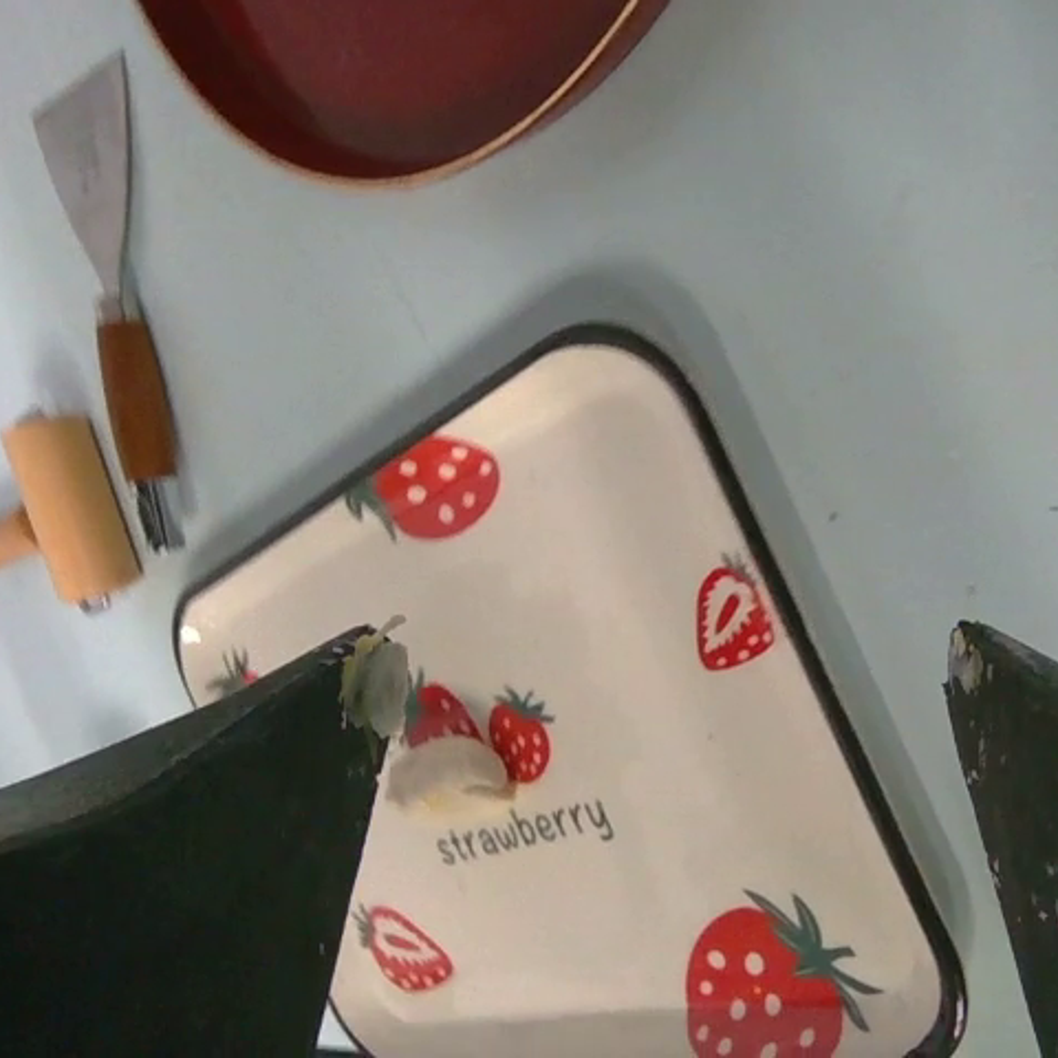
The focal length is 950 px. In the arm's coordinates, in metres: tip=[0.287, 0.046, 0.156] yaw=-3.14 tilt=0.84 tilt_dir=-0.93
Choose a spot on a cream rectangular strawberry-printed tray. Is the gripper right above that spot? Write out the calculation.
Cream rectangular strawberry-printed tray: pixel (673, 909)
Where the gripper would land: (952, 493)
Error right in the picture ≈ -0.095 m
Error up in the picture ≈ -0.172 m
Picture right, in the arm's axes = (cos(yaw), sin(yaw)) = (cos(-3.14), sin(-3.14)) = (-1.000, -0.002)
Picture up, in the arm's axes = (-sin(yaw), cos(yaw)) = (0.002, -1.000)
Move = error right × picture right + error up × picture up = -0.095 × (-1.000, -0.002) + (-0.172) × (0.002, -1.000) = (0.095, 0.172) m
Target = tip + move = (0.287, 0.046) + (0.095, 0.172) = (0.382, 0.218) m
Distance to move = √(0.095² + 0.172²) = 0.196 m
Lined up (within 0.02 m)? 0.196 ≥ 0.02, so no
